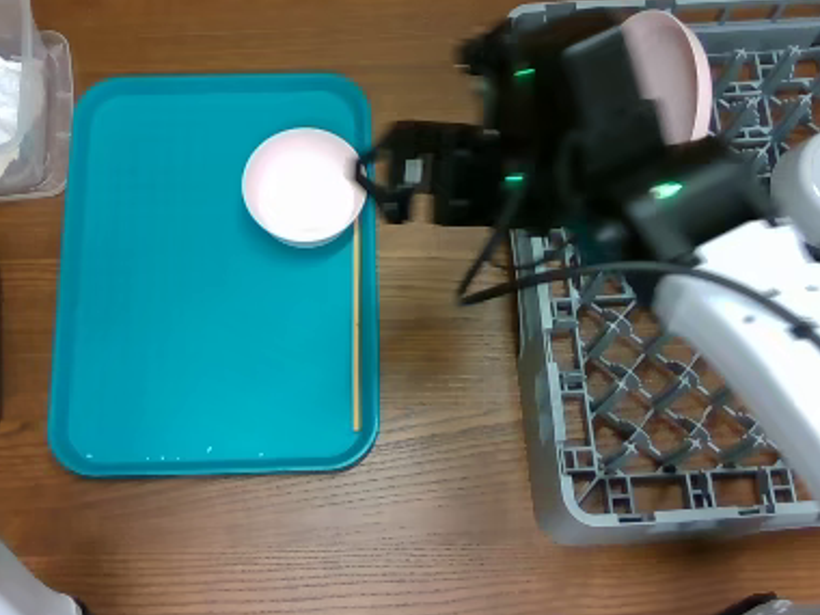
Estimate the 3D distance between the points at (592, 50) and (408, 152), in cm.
15.0
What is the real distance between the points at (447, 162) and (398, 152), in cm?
3.2
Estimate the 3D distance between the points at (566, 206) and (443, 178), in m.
0.10
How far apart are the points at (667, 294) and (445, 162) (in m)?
0.18
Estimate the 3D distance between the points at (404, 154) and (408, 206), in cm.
3.6
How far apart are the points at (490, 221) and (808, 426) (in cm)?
26.2
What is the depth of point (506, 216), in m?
0.64
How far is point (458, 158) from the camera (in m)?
0.63
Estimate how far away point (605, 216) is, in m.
0.51
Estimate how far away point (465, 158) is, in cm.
63.7
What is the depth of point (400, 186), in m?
0.63
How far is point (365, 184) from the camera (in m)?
0.69
